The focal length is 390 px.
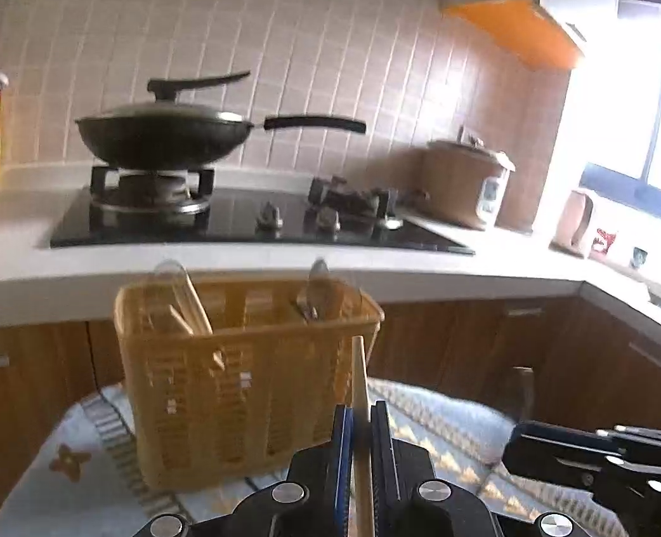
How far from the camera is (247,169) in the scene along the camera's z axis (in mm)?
973

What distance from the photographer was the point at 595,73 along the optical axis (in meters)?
1.166

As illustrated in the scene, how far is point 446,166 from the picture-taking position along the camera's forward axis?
1062 millimetres

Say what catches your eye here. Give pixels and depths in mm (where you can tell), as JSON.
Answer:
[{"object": "kitchen counter", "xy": [15, 275]}, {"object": "blue patterned cloth", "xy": [66, 535], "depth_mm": 183}, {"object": "yellow slotted basket", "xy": [237, 389], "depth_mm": 246}, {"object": "lidded wok", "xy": [161, 135], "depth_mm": 495}, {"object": "pale chopstick", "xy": [364, 535]}]

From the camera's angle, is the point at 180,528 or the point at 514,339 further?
the point at 514,339

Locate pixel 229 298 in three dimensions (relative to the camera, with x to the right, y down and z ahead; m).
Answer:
(-0.078, 0.022, 0.297)

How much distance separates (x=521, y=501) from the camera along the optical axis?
0.960ft

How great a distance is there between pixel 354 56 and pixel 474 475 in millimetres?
1039

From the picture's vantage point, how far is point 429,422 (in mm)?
389

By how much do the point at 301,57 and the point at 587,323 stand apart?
3.311ft

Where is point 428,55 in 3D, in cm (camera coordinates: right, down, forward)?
(29.0, -68.5, 108.2)

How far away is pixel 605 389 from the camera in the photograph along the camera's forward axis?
0.786m

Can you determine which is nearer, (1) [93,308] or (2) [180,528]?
(2) [180,528]

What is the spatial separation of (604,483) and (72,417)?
40.8 cm

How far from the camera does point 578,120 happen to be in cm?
125.3

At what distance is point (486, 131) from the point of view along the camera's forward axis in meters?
1.308

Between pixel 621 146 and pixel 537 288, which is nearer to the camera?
pixel 537 288

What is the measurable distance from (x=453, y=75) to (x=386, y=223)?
2.408 feet
